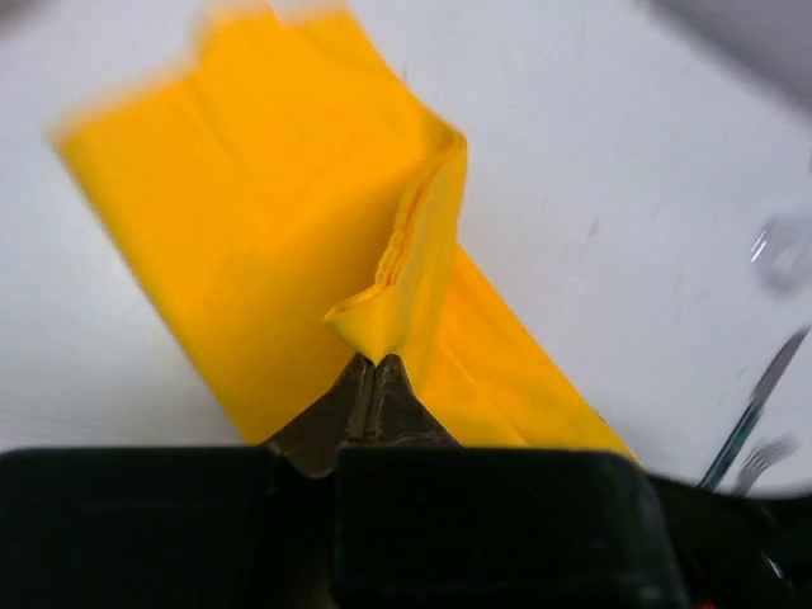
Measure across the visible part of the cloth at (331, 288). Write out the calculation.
Physical size ≈ 21.5 cm
Edge pixels: (199, 371), (458, 211)
Size in pixels = √((458 - 199)² + (371 - 211)²) = 304 px
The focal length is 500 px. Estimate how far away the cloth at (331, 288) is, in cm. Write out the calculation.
Depth = focal length × physical size / size in pixels = 500 × 21.5 / 304 = 35.4 cm
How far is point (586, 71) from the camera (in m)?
0.435
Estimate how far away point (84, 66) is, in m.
0.294
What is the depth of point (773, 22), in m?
0.456
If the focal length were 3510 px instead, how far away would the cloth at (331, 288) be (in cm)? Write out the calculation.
Depth = focal length × physical size / size in pixels = 3510 × 21.5 / 304 = 248.2 cm
